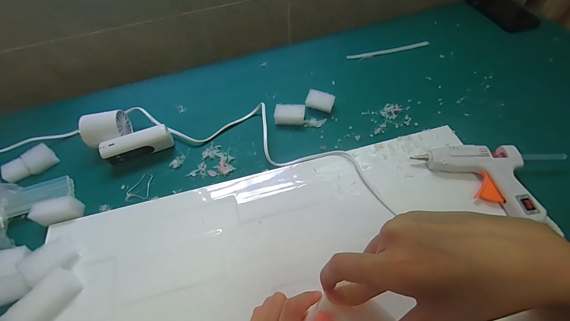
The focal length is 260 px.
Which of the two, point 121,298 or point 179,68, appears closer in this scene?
point 121,298

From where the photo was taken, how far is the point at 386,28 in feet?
2.04

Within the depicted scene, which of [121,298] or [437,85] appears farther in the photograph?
[437,85]

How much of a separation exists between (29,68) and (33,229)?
396 mm

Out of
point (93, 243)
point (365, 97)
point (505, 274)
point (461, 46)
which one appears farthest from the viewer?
point (461, 46)

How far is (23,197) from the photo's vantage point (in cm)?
35.9

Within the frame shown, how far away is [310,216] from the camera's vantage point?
34.4 centimetres

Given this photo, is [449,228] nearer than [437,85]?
Yes

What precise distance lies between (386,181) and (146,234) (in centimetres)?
32.9

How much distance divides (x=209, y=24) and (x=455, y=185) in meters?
0.60

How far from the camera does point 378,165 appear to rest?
382mm

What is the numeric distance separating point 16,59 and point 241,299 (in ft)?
2.15

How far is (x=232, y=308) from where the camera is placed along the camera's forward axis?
0.949ft

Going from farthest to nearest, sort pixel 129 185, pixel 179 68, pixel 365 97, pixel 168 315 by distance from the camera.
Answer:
pixel 179 68 > pixel 365 97 > pixel 129 185 > pixel 168 315

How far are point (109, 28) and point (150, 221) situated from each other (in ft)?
1.46

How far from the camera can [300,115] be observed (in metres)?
0.43

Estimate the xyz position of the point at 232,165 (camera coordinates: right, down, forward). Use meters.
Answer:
(-0.080, 0.008, 0.402)

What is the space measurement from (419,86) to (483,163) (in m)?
0.19

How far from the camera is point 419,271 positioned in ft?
0.43

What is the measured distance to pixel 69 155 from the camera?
16.58 inches

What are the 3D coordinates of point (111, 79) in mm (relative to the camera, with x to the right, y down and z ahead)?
(-417, -194, 631)

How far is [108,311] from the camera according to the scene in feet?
0.96

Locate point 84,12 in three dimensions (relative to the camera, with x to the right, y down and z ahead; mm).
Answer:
(-403, -297, 528)
